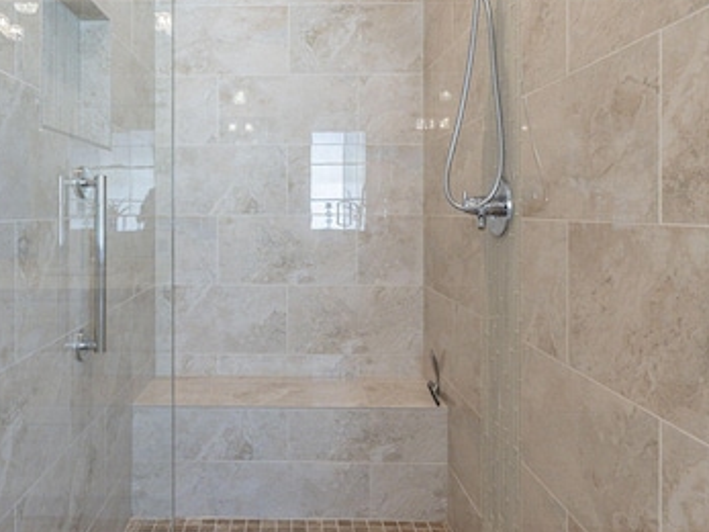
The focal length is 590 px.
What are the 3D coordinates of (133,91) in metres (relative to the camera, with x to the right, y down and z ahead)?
(-0.53, -0.42, 1.33)

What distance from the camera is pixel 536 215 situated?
139cm

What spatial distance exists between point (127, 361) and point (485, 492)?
1.08 m

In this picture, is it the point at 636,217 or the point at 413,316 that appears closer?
the point at 636,217

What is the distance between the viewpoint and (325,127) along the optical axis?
2.47 metres

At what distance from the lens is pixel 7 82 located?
99 cm

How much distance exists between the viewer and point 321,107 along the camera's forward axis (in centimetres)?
246

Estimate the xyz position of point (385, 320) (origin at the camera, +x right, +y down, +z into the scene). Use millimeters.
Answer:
(110, 217, 2571)

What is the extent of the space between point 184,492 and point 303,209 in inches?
46.0

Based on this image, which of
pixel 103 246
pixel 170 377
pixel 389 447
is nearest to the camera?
pixel 103 246

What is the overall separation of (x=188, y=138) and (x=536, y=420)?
5.55 feet

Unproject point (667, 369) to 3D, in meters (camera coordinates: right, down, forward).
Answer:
(0.43, 0.14, 0.93)

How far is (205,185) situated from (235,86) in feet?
1.43

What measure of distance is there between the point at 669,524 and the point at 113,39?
136 cm

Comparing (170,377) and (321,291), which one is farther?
(321,291)

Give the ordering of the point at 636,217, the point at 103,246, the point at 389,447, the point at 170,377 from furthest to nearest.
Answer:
1. the point at 389,447
2. the point at 170,377
3. the point at 103,246
4. the point at 636,217

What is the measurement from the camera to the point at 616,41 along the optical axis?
103 centimetres

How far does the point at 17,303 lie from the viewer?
1.07 meters

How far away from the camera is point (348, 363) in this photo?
2569 mm

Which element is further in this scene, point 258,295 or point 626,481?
point 258,295

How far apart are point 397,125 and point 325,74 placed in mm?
371

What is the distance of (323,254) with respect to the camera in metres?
2.52

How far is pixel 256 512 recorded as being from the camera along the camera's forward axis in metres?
2.18
